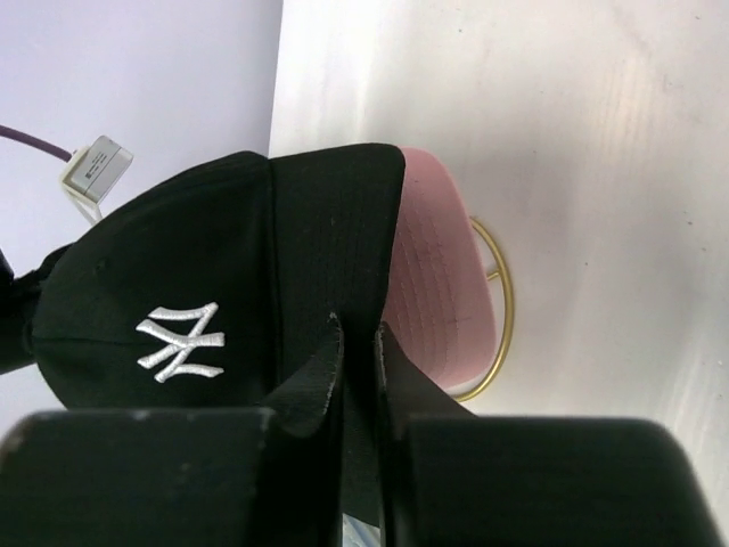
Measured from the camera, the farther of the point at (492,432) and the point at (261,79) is the point at (261,79).
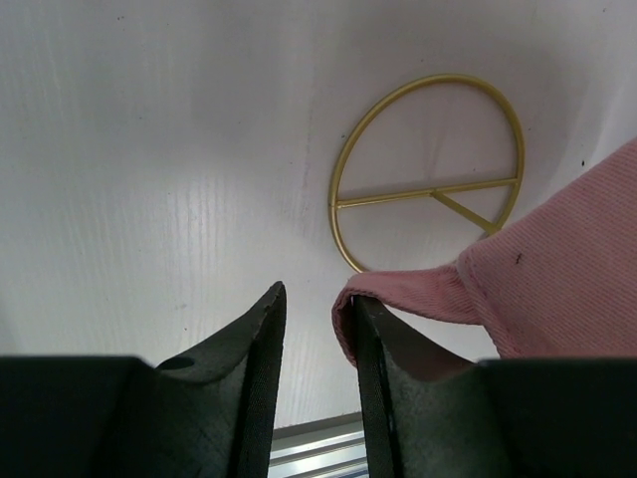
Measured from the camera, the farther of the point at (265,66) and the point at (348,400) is the point at (348,400).
